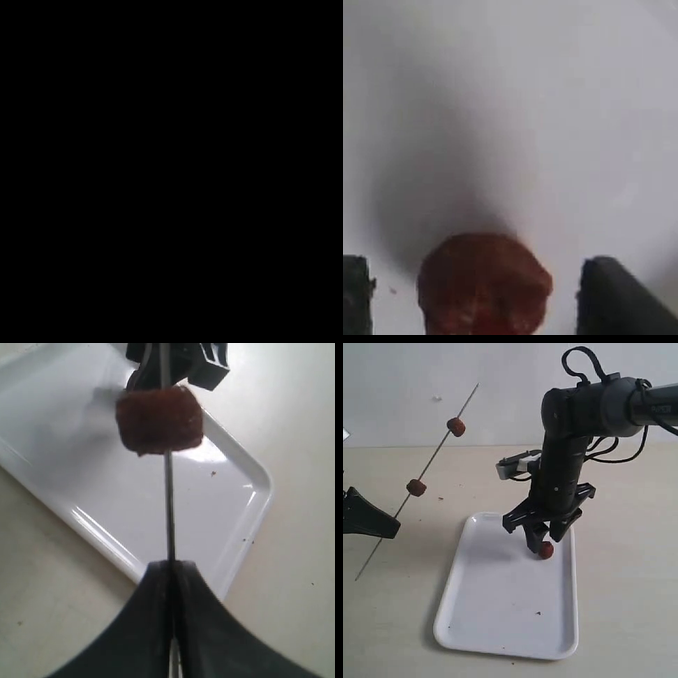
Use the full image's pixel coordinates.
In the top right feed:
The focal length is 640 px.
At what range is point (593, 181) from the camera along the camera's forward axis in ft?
0.454

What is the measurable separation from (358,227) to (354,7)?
0.162ft

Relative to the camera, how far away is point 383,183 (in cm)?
14.1

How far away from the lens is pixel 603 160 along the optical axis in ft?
0.449

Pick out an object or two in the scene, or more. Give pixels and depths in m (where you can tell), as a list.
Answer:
- tray (451, 34): 0.129 m
- date (486, 299)

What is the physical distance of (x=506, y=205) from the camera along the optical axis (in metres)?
0.141

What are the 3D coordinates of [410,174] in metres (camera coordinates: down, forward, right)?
(0.002, 0.140, -0.022)

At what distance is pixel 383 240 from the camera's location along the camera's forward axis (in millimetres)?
146

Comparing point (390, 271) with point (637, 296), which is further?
point (390, 271)

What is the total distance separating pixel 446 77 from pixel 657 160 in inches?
1.87

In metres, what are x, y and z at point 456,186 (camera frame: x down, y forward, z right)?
(0.004, 0.140, -0.012)

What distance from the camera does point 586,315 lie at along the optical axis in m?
0.115

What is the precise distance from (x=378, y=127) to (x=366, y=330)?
0.043 meters

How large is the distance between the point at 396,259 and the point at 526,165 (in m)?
0.038

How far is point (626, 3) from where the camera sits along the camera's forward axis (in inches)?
4.96

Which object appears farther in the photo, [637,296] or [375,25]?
[375,25]

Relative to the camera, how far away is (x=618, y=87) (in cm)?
13.2
